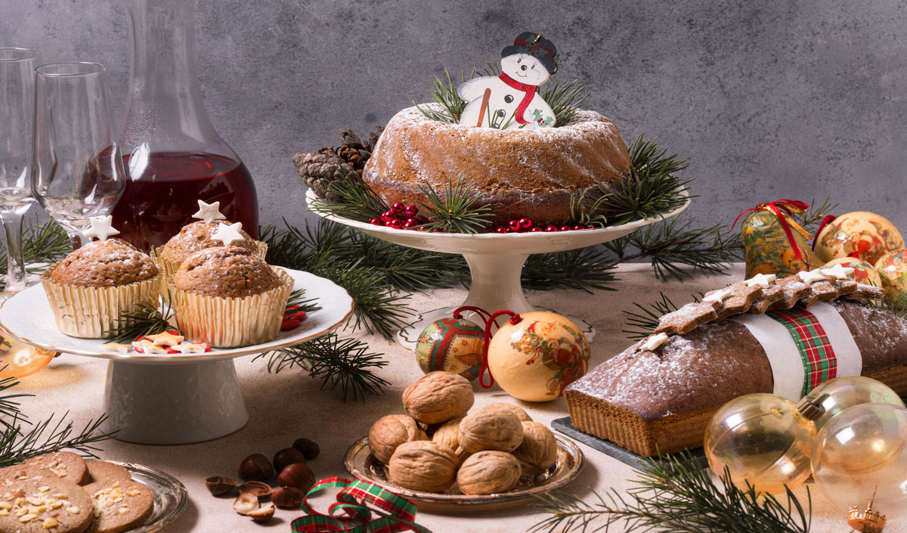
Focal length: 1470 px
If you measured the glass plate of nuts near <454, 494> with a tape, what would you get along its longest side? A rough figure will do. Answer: 14 cm
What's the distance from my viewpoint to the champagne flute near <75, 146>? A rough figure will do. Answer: 105 cm
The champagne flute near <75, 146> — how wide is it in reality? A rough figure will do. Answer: 6 cm
